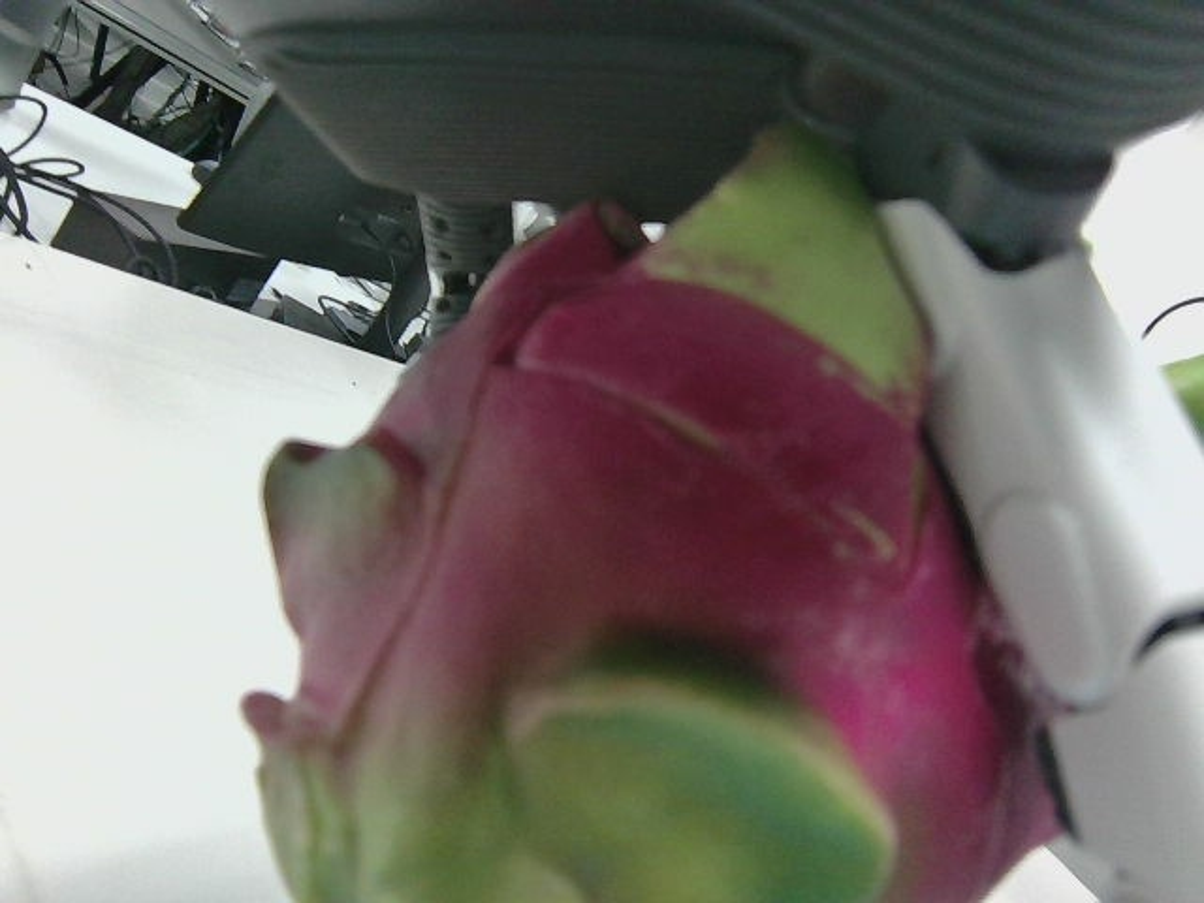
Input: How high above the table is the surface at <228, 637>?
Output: 0.0 cm
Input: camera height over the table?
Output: 29.3 cm
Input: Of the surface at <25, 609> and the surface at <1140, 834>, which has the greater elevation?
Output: the surface at <1140, 834>
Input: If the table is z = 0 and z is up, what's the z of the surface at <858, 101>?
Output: 31.3 cm
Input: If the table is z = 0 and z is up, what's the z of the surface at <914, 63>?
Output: 31.5 cm
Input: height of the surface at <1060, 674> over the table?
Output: 28.6 cm
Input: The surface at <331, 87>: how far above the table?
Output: 28.4 cm
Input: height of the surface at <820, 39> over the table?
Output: 31.3 cm
